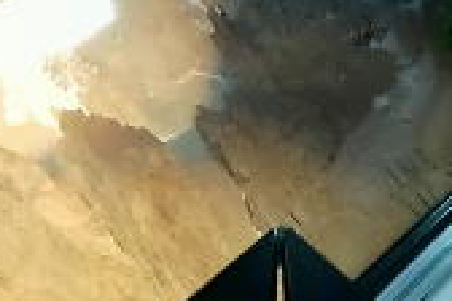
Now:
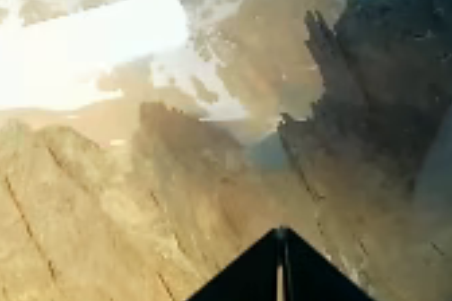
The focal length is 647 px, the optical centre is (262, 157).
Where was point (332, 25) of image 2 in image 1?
[234, 17]
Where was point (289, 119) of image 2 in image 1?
[204, 111]
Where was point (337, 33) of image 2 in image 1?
[240, 24]
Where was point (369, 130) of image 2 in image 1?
[281, 114]
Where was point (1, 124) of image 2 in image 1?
out of view
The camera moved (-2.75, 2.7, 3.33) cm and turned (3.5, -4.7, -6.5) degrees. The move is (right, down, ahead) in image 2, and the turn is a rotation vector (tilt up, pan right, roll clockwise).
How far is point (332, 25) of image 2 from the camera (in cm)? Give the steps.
In image 1: (234, 17)
Lens distortion: small
With the camera's turn undone = (234, 17) rotated by (-3.5, 4.7, 6.5) degrees = (301, 58)
Parallax in y = 58 - 25 = 33 px
Pixels from centre = 58 - 157 = -99 px
Depth = (focal length · move down - pixels from centre · move ahead) / parallax = (647 · 2.7 - (-99) · 3.33) / 33 = (1746.9 - (-329.67)) / 33 = 2076.57 / 33 = 62.9 cm
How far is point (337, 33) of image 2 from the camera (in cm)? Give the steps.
In image 1: (240, 24)
Lens distortion: small
With the camera's turn undone = (240, 24) rotated by (-3.5, 4.7, 6.5) degrees = (306, 66)
Parallax in y = 66 - 33 = 33 px
Pixels from centre = 66 - 157 = -91 px
Depth = (focal length · move down - pixels from centre · move ahead) / parallax = (647 · 2.7 - (-91) · 3.33) / 33 = (1746.9 - (-303.03)) / 33 = 2049.93 / 33 = 62.1 cm
